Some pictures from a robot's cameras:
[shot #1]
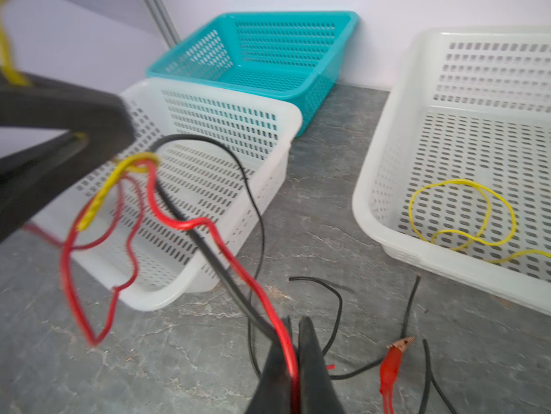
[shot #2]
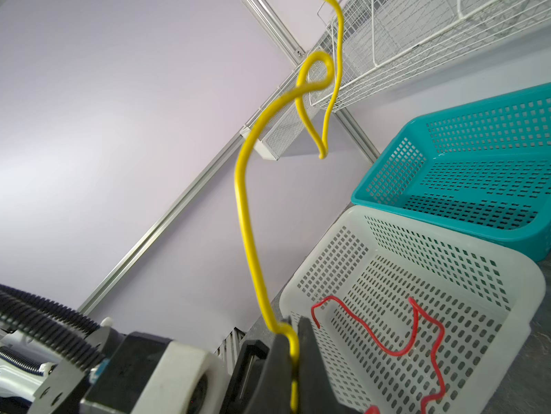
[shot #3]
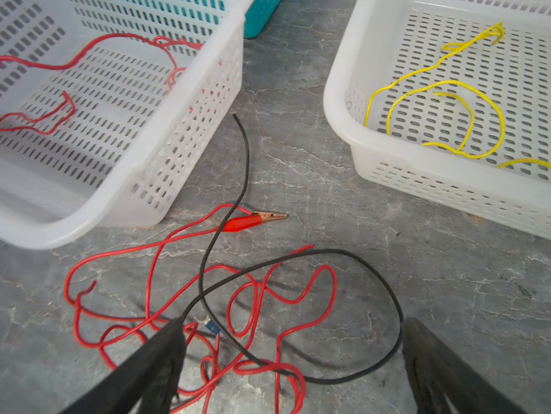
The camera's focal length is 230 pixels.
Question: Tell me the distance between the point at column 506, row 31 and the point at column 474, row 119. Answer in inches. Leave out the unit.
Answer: 6.0

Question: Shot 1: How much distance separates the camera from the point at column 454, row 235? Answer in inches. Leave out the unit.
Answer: 10.1

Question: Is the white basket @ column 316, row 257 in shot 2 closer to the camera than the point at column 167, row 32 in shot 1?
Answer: Yes

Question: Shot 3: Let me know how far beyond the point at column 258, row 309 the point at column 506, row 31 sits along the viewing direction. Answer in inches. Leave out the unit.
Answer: 3.0

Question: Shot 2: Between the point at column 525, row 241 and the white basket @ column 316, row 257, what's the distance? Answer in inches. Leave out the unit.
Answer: 13.3

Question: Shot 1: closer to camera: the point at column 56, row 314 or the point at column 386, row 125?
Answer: point at column 386, row 125

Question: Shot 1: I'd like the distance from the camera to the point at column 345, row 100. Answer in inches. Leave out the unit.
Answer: 17.4

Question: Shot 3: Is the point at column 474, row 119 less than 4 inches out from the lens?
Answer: No

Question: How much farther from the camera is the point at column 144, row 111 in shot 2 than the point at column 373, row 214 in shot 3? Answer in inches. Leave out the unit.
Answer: 16.0

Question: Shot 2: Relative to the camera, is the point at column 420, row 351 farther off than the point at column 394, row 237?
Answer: No

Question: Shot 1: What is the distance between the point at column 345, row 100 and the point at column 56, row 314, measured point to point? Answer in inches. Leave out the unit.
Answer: 21.8

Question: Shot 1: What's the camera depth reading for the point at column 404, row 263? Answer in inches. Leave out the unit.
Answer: 10.3

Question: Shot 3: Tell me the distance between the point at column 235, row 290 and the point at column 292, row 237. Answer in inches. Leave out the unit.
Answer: 2.7

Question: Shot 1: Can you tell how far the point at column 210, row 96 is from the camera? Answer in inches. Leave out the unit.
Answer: 14.4

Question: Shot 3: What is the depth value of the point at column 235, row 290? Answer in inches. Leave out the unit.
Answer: 8.5

